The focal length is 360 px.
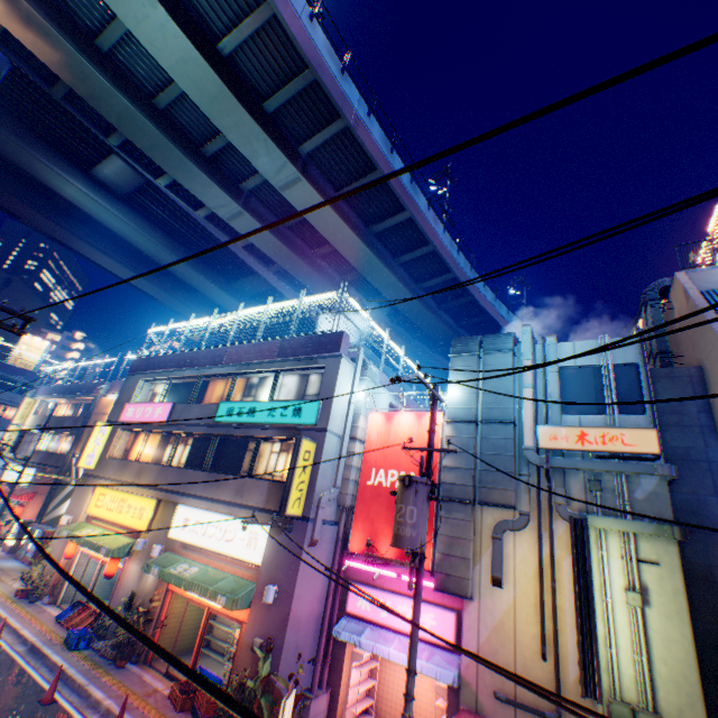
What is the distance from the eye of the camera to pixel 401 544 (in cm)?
806

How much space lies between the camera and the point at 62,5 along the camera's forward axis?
629 inches

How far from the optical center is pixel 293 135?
65.7 ft

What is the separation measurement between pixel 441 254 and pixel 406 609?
22.3 m

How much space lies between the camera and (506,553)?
10.2 metres

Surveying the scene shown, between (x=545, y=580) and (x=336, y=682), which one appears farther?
(x=336, y=682)

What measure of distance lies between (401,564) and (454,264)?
25077mm

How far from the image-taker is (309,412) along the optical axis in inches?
538

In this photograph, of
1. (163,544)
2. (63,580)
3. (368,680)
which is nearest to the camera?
(368,680)

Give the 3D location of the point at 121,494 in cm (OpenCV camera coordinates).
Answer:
(-1170, 667, 1770)

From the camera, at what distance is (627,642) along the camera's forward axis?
27.4 ft

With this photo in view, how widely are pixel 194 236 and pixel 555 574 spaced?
111 feet

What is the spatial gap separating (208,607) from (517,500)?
443 inches

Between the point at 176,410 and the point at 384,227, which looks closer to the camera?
the point at 176,410

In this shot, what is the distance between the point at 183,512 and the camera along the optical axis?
1502 cm

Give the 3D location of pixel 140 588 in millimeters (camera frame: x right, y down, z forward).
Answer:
(-8880, 9336, 14609)

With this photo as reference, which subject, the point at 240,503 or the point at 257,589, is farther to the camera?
the point at 240,503

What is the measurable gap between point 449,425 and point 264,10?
726 inches

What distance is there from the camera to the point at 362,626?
11602 mm

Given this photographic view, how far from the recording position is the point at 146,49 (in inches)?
679

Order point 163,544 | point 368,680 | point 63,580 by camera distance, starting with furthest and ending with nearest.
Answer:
point 63,580 > point 163,544 > point 368,680

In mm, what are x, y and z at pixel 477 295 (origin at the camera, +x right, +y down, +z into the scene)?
(10262, -5496, 31125)

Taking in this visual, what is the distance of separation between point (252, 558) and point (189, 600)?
142 inches
